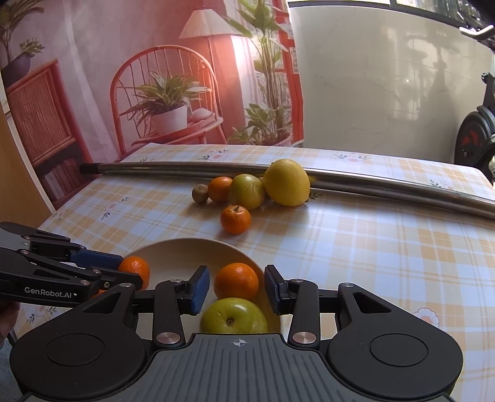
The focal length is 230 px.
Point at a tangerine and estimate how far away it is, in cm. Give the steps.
Pixel: (219, 186)
Endpoints: (215, 202), (221, 176)
Size in the image = √((221 - 215)² + (202 - 176)²) = 27 px
Actual size ≈ 3.6 cm
Distance = focal length · actual size / size in the image = 230 · 3.6 / 27 = 30.7 cm
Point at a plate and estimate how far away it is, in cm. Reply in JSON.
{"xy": [176, 258], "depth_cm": 23.3}
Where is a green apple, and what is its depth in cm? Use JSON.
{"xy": [231, 314], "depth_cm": 14.1}
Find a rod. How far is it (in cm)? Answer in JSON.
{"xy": [355, 183], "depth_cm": 27.2}
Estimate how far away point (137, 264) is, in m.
0.20
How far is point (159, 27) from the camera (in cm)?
55.4
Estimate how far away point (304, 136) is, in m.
1.28
